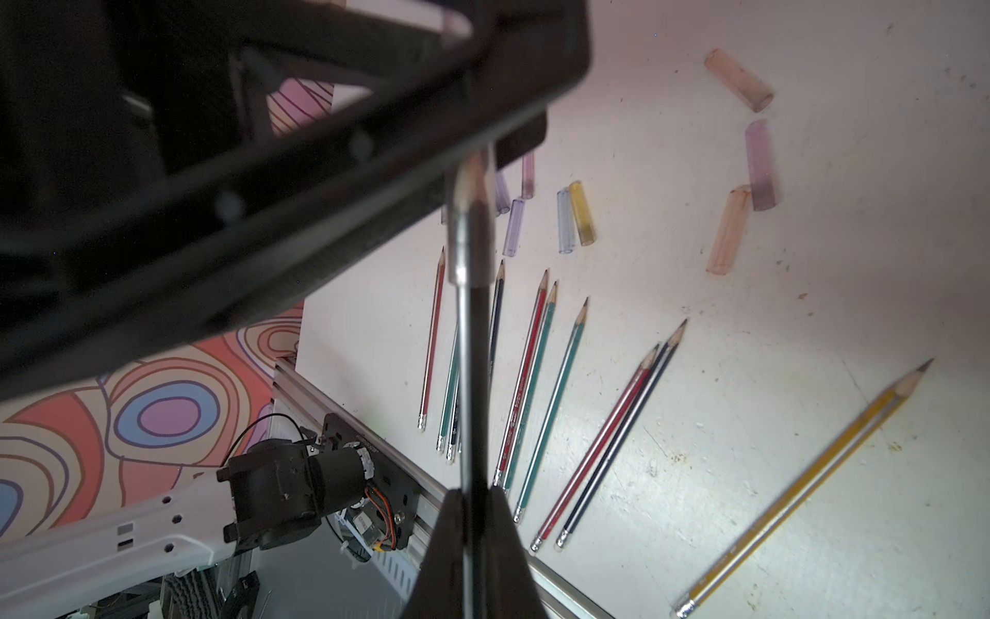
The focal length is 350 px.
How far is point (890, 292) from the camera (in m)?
0.17
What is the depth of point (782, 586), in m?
0.19
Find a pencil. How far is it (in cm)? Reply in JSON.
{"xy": [672, 342], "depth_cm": 23.2}
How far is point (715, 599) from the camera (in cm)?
20.7
